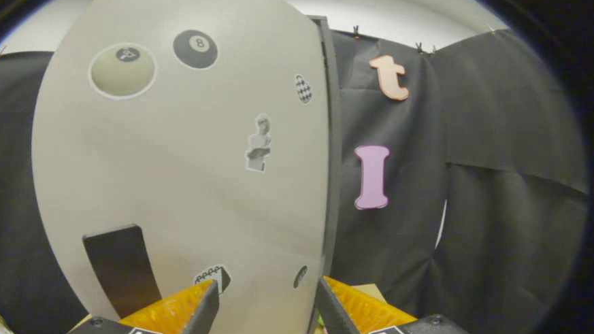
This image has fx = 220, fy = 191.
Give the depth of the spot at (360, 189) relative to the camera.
0.786m

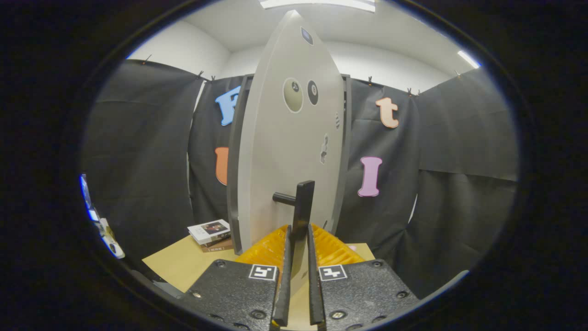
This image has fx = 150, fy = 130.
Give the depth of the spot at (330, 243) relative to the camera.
0.105m

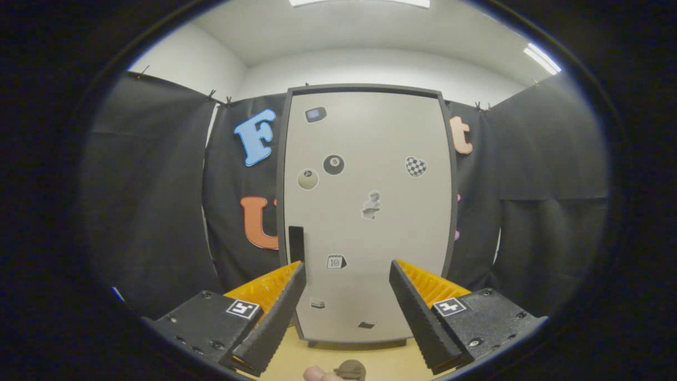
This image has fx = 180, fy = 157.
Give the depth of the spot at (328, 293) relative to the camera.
0.362m

